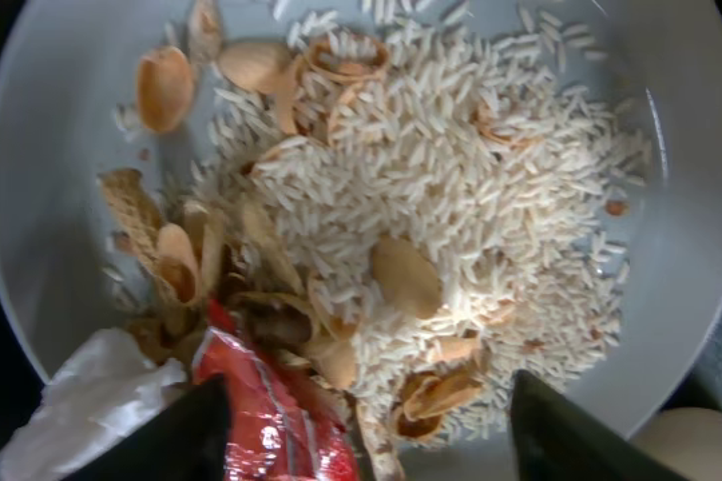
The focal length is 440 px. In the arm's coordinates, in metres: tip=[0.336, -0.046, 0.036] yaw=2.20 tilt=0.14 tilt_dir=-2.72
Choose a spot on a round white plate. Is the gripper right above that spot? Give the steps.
Round white plate: at (694, 201)
Going straight down, the gripper lands at: (368, 350)
Offset right in the image ≈ 0.086 m
Offset up in the image ≈ 0.037 m
Image right, in the arm's axes = (cos(yaw), sin(yaw)) = (cos(2.20), sin(2.20)) = (-0.589, 0.808)
Image up, in the arm's axes = (-sin(yaw), cos(yaw)) = (-0.808, -0.589)
Move = offset right · image right + offset up · image up = 0.086 · (-0.589, 0.808) + 0.037 · (-0.808, -0.589) = (-0.081, 0.048) m
New position = tip + move = (0.336, -0.046) + (-0.081, 0.048) = (0.255, 0.002) m
Distance to move = √((-0.081)² + 0.048²) = 0.094 m
Lined up (within 0.02 m)? 0.094 ≥ 0.02, so no
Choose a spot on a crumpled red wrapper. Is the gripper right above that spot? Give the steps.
Crumpled red wrapper: at (281, 428)
Going straight down, the gripper lands at: (368, 350)
Offset right in the image ≈ -0.019 m
Offset up in the image ≈ -0.008 m
Image right, in the arm's axes = (cos(yaw), sin(yaw)) = (cos(2.20), sin(2.20)) = (-0.589, 0.808)
Image up, in the arm's axes = (-sin(yaw), cos(yaw)) = (-0.808, -0.589)
Move = offset right · image right + offset up · image up = -0.019 · (-0.589, 0.808) + (-0.008) · (-0.808, -0.589) = (0.018, -0.011) m
New position = tip + move = (0.336, -0.046) + (0.018, -0.011) = (0.354, -0.057) m
Distance to move = √(0.018² + (-0.011)²) = 0.021 m
Lined up (within 0.02 m)? 0.021 ≥ 0.02, so no
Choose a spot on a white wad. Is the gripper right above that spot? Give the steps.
White wad: at (94, 402)
Going straight down, the gripper lands at: (368, 350)
Offset right in the image ≈ -0.064 m
Offset up in the image ≈ -0.007 m
Image right, in the arm's axes = (cos(yaw), sin(yaw)) = (cos(2.20), sin(2.20)) = (-0.589, 0.808)
Image up, in the arm's axes = (-sin(yaw), cos(yaw)) = (-0.808, -0.589)
Move = offset right · image right + offset up · image up = -0.064 · (-0.589, 0.808) + (-0.007) · (-0.808, -0.589) = (0.043, -0.048) m
New position = tip + move = (0.336, -0.046) + (0.043, -0.048) = (0.379, -0.094) m
Distance to move = √(0.043² + (-0.048)²) = 0.064 m
Lined up (within 0.02 m)? 0.064 ≥ 0.02, so no
